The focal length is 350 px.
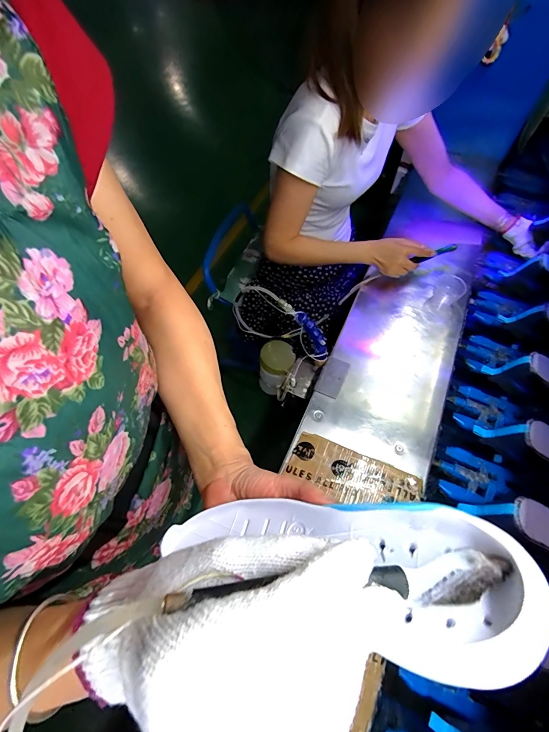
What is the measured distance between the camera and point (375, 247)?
2.488 feet

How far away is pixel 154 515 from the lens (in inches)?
14.88

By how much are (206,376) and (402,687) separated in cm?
70.1

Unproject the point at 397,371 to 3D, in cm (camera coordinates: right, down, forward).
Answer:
(24.5, 1.0, 69.1)

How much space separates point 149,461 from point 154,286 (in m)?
0.18

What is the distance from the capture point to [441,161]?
2.882 feet

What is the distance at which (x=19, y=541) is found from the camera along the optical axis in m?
0.20

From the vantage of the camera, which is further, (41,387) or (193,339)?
(193,339)

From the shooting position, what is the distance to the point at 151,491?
364 millimetres

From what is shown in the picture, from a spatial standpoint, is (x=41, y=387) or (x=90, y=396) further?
(x=90, y=396)

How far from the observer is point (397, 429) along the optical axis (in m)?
0.63

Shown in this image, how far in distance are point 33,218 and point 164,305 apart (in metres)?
0.18

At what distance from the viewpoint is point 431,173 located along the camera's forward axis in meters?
0.89

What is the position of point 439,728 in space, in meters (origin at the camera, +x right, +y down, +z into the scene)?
(0.205, 0.450, 0.431)

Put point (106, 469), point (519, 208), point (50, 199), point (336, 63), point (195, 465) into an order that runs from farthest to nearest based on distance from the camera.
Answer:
1. point (519, 208)
2. point (336, 63)
3. point (195, 465)
4. point (106, 469)
5. point (50, 199)

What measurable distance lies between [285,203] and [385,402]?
0.45m

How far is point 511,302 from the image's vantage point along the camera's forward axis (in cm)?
82.2

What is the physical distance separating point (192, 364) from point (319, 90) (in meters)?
0.58

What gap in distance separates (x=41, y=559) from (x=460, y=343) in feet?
2.57

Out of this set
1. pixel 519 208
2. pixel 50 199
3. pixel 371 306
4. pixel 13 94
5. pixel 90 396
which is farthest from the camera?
pixel 519 208

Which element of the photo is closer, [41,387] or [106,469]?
[41,387]

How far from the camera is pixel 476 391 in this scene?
71.1cm

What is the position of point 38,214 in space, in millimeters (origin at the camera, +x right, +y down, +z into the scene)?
(-120, -77, 176)
